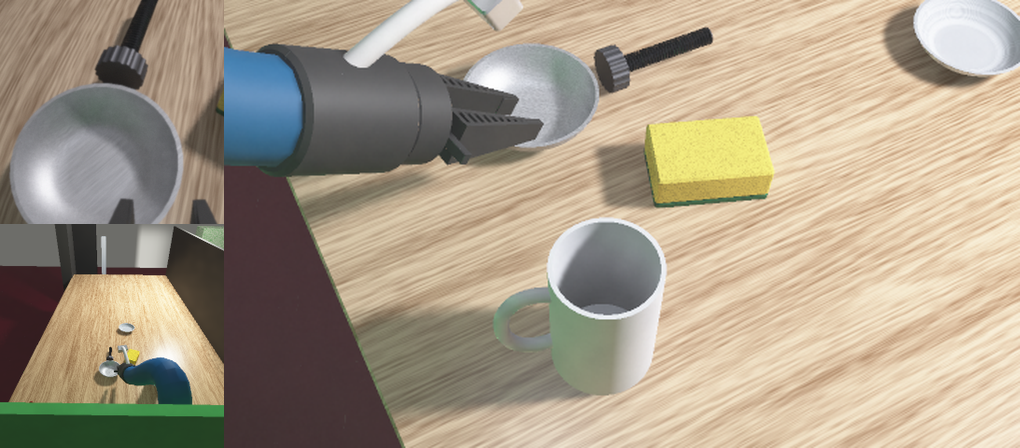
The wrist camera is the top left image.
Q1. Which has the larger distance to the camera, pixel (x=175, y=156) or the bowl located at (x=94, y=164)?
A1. bowl located at (x=94, y=164)

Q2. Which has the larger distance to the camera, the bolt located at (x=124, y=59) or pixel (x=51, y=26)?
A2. pixel (x=51, y=26)

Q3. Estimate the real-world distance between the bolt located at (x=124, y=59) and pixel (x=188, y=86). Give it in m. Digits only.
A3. 0.061

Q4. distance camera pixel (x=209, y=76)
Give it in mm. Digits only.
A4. 213

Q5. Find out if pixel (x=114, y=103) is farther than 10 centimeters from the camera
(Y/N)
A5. Y

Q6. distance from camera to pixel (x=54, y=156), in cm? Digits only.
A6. 19.2

